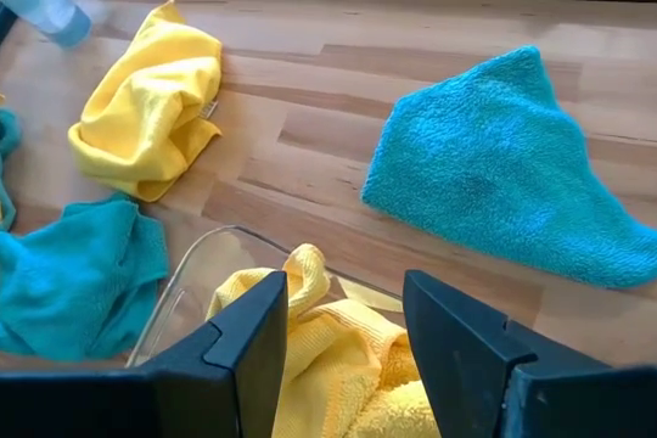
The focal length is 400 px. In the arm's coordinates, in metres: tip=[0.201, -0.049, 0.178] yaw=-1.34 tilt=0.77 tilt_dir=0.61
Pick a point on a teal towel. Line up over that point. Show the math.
Teal towel: at (83, 268)
Spot straight below the gripper: (422, 332)
Error right in the picture ≈ -0.272 m
Error up in the picture ≈ 0.055 m
Picture right, in the arm's axes = (cos(yaw), sin(yaw)) = (cos(-1.34), sin(-1.34)) = (0.229, -0.973)
Picture up, in the arm's axes = (-sin(yaw), cos(yaw)) = (0.973, 0.229)
Move = error right × picture right + error up × picture up = -0.272 × (0.229, -0.973) + 0.055 × (0.973, 0.229) = (-0.009, 0.277) m
Target = tip + move = (0.201, -0.049) + (-0.009, 0.277) = (0.192, 0.228) m
Distance to move = √((-0.009)² + 0.277²) = 0.277 m
Lined up before the move (within 0.02 m)? 0.277 ≥ 0.02, so no
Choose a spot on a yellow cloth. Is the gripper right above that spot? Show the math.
Yellow cloth: at (140, 135)
Spot straight below the gripper: (422, 332)
Error right in the picture ≈ -0.242 m
Error up in the picture ≈ 0.183 m
Picture right, in the arm's axes = (cos(yaw), sin(yaw)) = (cos(-1.34), sin(-1.34)) = (0.229, -0.973)
Picture up, in the arm's axes = (-sin(yaw), cos(yaw)) = (0.973, 0.229)
Move = error right × picture right + error up × picture up = -0.242 × (0.229, -0.973) + 0.183 × (0.973, 0.229) = (0.123, 0.277) m
Target = tip + move = (0.201, -0.049) + (0.123, 0.277) = (0.324, 0.228) m
Distance to move = √(0.123² + 0.277²) = 0.303 m
Lined up (within 0.02 m)? 0.303 ≥ 0.02, so no
